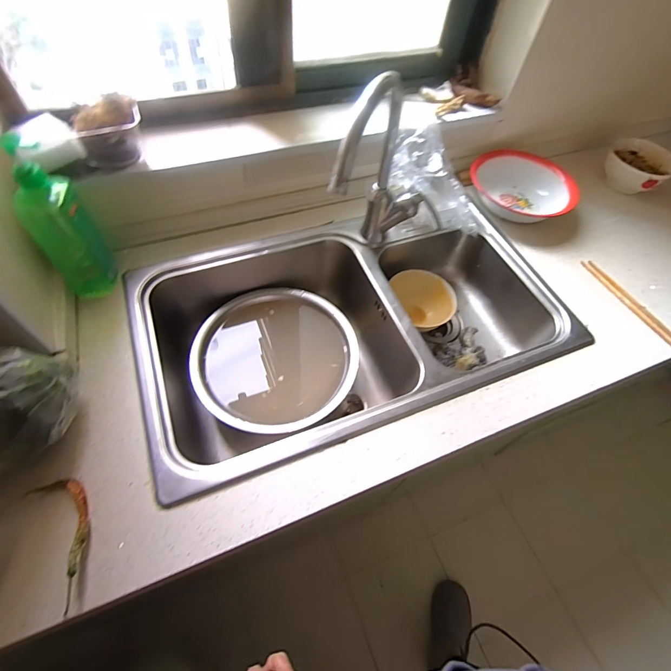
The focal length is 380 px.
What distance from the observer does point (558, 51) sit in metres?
1.262

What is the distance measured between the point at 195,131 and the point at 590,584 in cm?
160.4

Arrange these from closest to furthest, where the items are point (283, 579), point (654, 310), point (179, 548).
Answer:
point (179, 548) < point (654, 310) < point (283, 579)

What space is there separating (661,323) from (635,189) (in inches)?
14.87

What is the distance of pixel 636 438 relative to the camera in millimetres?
1303

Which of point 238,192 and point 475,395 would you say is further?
point 238,192

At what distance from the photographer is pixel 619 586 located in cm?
115.9

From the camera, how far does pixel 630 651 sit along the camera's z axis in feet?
3.535

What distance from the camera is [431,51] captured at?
80.7 cm

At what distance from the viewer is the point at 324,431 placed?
0.559m

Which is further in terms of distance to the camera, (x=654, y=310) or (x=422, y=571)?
(x=422, y=571)

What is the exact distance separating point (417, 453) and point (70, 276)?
0.636 m

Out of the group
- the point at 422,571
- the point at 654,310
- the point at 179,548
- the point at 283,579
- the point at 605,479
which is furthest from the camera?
the point at 605,479

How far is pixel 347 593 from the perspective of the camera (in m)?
1.060

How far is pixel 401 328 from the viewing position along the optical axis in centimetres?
70.0

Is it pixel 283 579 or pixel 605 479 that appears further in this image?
pixel 605 479

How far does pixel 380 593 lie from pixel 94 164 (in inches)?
48.16

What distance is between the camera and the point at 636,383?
1.390 metres

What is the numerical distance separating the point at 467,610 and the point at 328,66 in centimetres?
138.1

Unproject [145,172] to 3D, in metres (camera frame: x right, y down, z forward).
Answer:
(-0.330, -0.282, 0.662)

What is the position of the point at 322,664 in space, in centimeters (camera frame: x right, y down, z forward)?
(-3.2, 82.3, 95.5)

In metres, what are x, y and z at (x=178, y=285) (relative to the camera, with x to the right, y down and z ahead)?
(-0.303, -0.096, 0.739)

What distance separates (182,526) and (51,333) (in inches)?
13.52
